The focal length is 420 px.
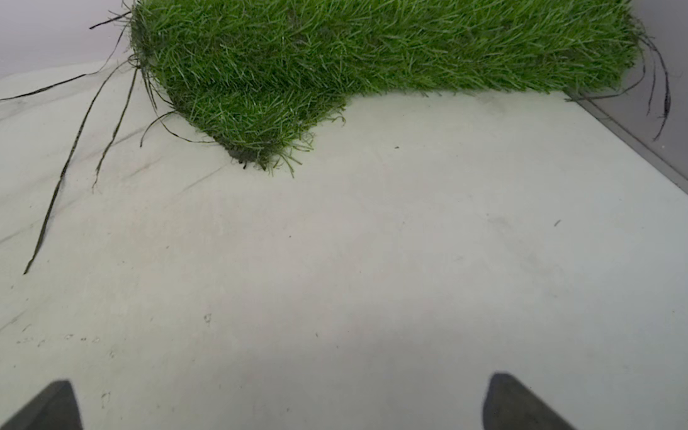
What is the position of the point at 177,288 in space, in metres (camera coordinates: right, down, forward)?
(-0.082, 0.033, 0.200)

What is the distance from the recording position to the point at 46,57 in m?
0.332

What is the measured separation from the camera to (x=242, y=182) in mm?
250

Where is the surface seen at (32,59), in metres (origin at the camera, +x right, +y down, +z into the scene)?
(-0.282, -0.130, 0.329)

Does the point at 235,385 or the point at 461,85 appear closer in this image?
the point at 235,385

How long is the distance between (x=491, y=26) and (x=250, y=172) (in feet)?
0.584

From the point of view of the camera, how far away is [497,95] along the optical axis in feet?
1.063

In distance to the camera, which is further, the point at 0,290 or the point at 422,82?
the point at 422,82

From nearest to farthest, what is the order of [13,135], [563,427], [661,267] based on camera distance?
1. [563,427]
2. [661,267]
3. [13,135]

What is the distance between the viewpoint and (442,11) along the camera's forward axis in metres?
0.274

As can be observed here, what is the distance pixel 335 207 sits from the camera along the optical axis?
24.2 cm

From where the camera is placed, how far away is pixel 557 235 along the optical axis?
24.3 centimetres

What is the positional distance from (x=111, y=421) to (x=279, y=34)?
216 mm

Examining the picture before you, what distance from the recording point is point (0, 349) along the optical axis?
17.3cm

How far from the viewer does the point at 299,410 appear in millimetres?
174

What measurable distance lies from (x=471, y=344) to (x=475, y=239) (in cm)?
5.6

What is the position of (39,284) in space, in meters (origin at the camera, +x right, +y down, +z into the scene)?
(-0.152, 0.033, 0.194)

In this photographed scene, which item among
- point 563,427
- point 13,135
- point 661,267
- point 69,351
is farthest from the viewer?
point 13,135

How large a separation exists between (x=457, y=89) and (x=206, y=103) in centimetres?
18.5

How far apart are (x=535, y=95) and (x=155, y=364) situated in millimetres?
298

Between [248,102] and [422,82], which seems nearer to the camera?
[248,102]

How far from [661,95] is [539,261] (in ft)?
0.601

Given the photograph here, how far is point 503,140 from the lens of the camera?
29.1cm
